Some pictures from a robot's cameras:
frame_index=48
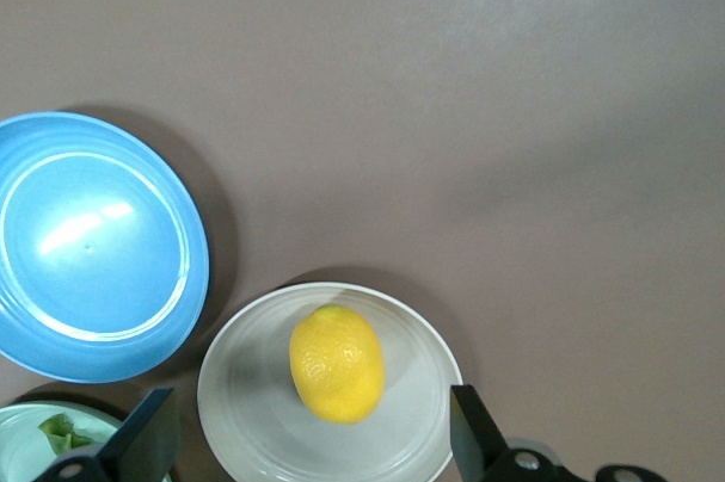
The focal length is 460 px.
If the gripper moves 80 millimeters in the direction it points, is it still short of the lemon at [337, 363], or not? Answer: Yes
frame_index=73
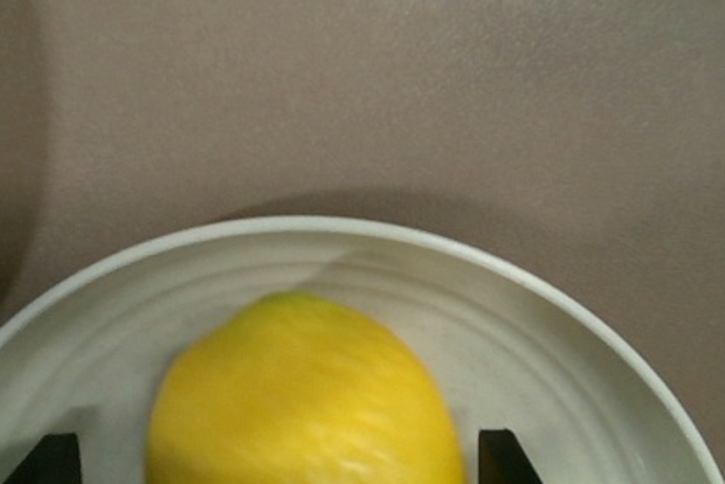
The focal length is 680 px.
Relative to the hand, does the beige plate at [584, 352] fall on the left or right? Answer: Right
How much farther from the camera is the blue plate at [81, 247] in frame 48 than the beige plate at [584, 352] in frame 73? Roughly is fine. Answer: 192 millimeters
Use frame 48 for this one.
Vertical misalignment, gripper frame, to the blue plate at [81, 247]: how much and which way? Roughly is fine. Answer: Up 21 millimeters
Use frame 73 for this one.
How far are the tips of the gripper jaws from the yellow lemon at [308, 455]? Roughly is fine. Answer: About 37 millimeters
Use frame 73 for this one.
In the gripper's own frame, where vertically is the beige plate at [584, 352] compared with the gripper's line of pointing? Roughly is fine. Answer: Up 25 millimeters
